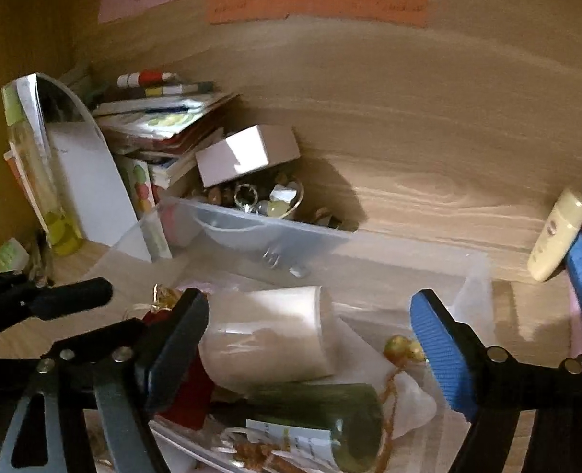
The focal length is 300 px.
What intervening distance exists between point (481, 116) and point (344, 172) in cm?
14.6

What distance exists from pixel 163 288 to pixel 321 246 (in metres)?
0.117

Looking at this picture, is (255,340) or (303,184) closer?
(255,340)

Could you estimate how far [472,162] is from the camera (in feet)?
0.770

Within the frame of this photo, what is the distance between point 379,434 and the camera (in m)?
0.098

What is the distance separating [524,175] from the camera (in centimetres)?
21.8

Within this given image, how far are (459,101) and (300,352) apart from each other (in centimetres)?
23.2

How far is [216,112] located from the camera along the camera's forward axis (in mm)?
271

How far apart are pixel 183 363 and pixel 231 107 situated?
26.4 cm

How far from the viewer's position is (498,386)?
0.057 meters

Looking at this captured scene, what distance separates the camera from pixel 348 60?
0.720ft

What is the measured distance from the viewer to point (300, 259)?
23.4 centimetres

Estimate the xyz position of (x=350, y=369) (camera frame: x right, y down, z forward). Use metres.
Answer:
(0.033, 0.077, 0.157)

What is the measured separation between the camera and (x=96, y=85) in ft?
1.012

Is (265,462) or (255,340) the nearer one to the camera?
(265,462)

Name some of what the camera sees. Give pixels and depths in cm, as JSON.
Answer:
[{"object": "cream tube", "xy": [557, 234], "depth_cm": 19.5}, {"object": "dark green bottle", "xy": [327, 421], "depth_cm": 9.3}, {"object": "white cup", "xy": [274, 330], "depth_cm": 14.8}]

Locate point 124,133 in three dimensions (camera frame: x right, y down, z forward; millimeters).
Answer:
(-140, -83, 208)

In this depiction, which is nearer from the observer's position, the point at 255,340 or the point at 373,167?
the point at 255,340
